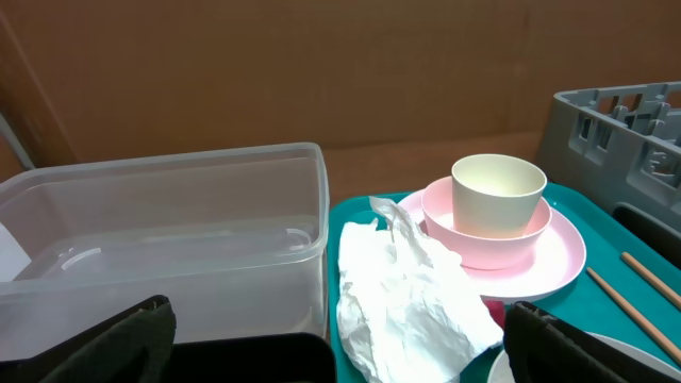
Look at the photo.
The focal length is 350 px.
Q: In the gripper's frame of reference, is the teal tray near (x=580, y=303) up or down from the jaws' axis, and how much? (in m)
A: 0.139 down
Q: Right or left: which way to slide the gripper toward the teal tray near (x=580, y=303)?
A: right
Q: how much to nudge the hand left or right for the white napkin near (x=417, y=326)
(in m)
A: 0.053 to the right
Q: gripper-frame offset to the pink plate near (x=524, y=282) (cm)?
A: 16.2 to the right / 13.4 down / 16.8 forward
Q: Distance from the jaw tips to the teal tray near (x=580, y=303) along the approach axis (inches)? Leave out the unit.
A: 5.8
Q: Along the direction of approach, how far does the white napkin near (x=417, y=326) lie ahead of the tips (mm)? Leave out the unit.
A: 105
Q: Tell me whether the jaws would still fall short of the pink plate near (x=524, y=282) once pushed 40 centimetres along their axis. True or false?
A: False
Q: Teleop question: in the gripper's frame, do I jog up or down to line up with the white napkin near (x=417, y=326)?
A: down
